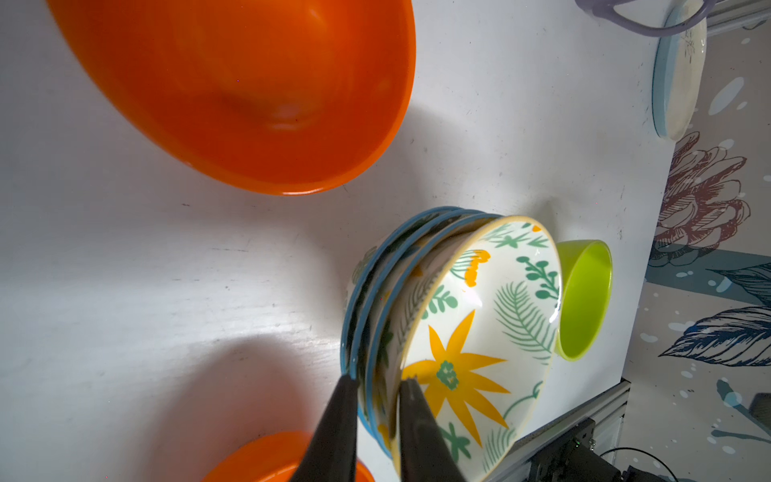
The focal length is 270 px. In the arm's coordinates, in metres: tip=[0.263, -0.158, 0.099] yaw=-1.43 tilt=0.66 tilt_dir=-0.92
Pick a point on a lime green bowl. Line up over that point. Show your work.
Lime green bowl: at (587, 272)
Where the gripper would land: (381, 389)
Offset right in the image ≈ 0.283 m
Offset up in the image ≈ -0.017 m (as if seen from straight overhead; perspective puts the point's pixel above the landing spot)
Image right, in the arm's axes = (cos(yaw), sin(yaw)) = (cos(-1.43), sin(-1.43)) = (0.140, -0.990)
Image up, in the arm's axes = (-sin(yaw), cos(yaw)) = (0.990, 0.140)
Move = offset right · image right + offset up · image up = 0.283 · (0.140, -0.990) + (-0.017) · (0.990, 0.140) = (0.023, -0.283) m
Target = tip + move = (0.263, -0.158) + (0.023, -0.283) = (0.286, -0.441) m
Length of the move = √(0.023² + (-0.283)²) = 0.284 m
Lined up to begin with (within 0.02 m)? 0.284 ≥ 0.02, so no
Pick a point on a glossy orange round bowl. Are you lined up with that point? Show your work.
Glossy orange round bowl: at (269, 89)
Where the gripper would land: (381, 389)
Offset right in the image ≈ -0.015 m
Offset up in the image ≈ 0.109 m
Image right, in the arm's axes = (cos(yaw), sin(yaw)) = (cos(-1.43), sin(-1.43)) = (0.140, -0.990)
Image up, in the arm's axes = (-sin(yaw), cos(yaw)) = (0.990, 0.140)
Move = offset right · image right + offset up · image up = -0.015 · (0.140, -0.990) + 0.109 · (0.990, 0.140) = (0.106, 0.030) m
Target = tip + move = (0.263, -0.158) + (0.106, 0.030) = (0.369, -0.128) m
Length of the move = √(0.106² + 0.030²) = 0.110 m
Lined up (within 0.02 m)? 0.110 ≥ 0.02, so no
